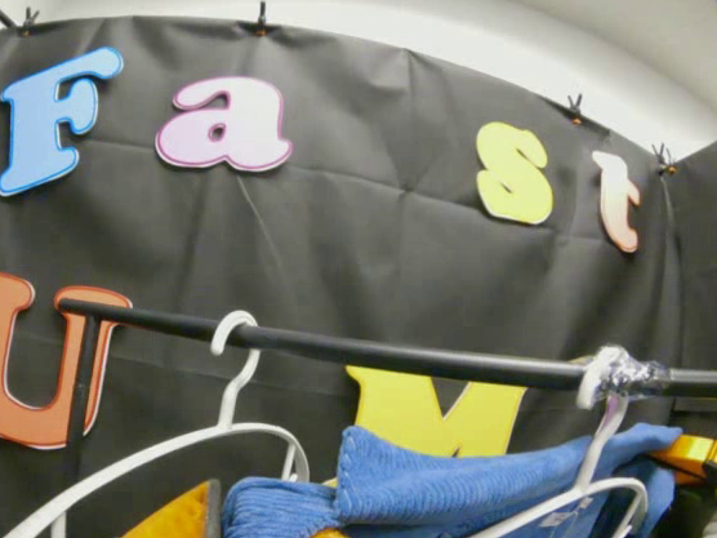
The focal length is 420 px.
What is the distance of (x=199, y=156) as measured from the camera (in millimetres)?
583

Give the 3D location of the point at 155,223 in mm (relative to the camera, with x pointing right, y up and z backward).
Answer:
(-289, 80, -543)

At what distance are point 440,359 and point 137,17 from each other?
885 millimetres

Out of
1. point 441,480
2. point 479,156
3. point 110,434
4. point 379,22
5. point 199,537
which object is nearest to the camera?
point 199,537

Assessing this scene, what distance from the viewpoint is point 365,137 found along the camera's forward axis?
26.70 inches

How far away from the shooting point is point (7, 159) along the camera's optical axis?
0.475 metres

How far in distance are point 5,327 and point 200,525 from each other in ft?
1.875

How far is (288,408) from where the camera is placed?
520mm

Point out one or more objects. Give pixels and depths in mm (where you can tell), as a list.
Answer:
- white hanger [595,463]
- blue knitted garment [442,483]: 121 mm
- black rail [390,354]: 219 mm

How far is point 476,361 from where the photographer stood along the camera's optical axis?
204mm

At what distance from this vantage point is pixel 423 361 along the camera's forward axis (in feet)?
0.696

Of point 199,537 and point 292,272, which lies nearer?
point 199,537

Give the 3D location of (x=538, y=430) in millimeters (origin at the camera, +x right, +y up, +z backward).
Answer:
(347, -306, -647)

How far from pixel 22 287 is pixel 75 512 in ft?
1.316

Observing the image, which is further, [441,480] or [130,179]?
[130,179]

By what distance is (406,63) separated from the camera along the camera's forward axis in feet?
2.459

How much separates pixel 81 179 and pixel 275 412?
48.9 centimetres

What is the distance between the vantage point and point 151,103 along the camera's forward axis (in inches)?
22.83
